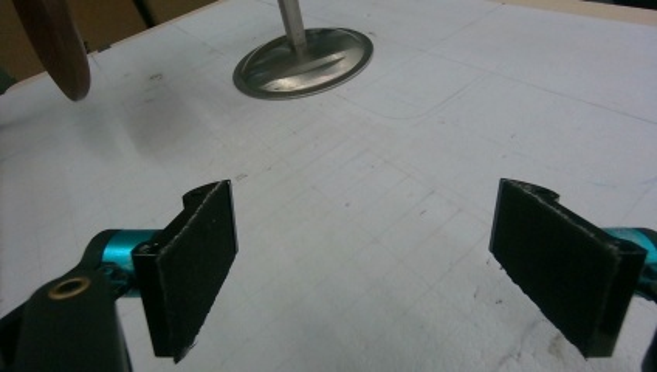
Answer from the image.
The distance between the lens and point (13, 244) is 0.235m.
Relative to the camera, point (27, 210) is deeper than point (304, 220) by 0.058m.
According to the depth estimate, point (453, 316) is 0.148m from the camera.
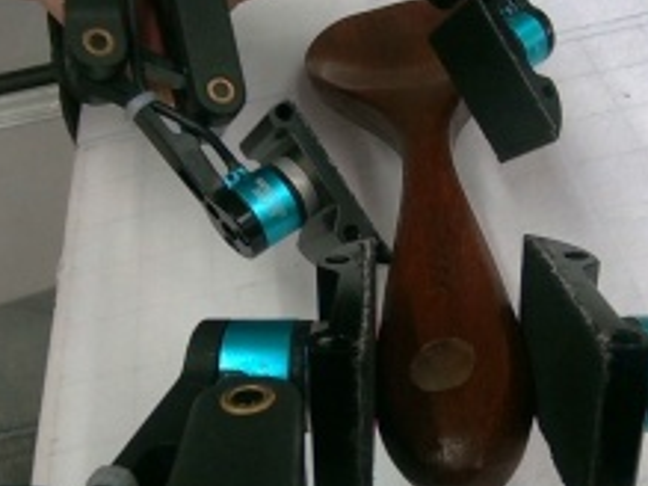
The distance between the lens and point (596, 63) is 0.225m.
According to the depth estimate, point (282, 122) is 0.128m from the camera.
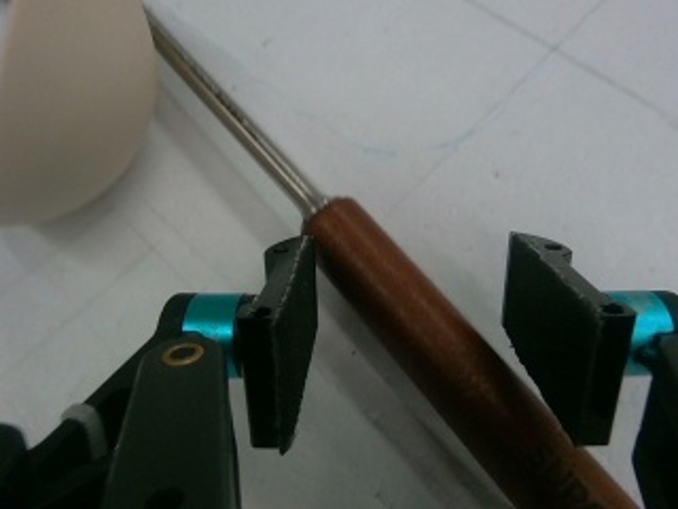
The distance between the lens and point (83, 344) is 0.118m.
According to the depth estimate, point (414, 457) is 0.101m from the camera.
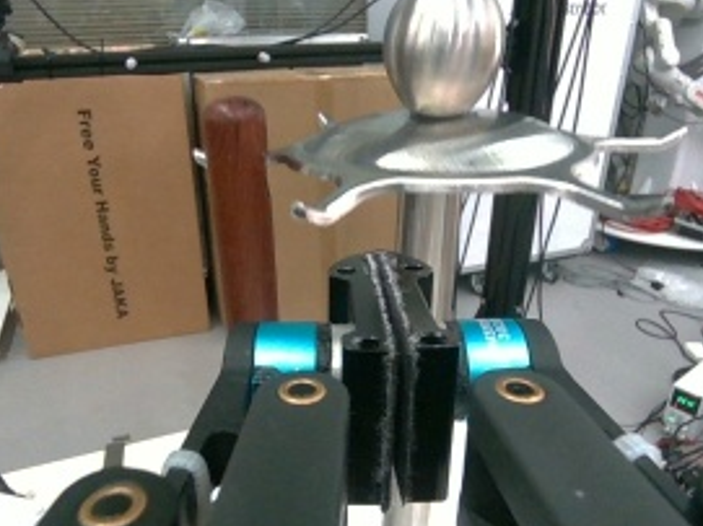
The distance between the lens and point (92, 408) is 1.619m.
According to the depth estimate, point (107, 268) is 1.821m from the camera.
